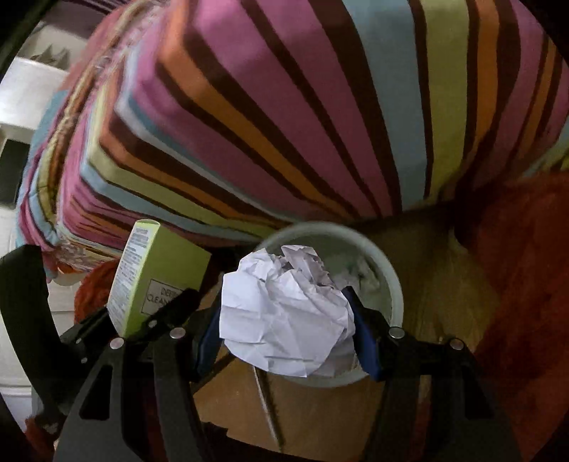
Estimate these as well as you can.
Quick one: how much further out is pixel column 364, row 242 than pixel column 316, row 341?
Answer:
about 202 mm
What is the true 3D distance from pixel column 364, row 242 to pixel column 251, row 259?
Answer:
about 208 mm
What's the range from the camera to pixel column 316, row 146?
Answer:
about 147 mm
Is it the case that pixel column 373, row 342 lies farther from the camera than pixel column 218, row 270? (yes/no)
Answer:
no
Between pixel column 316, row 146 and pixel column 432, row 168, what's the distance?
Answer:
about 118 mm
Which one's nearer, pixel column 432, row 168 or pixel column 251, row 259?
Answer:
pixel column 251, row 259
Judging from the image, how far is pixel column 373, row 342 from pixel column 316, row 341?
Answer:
about 21 mm
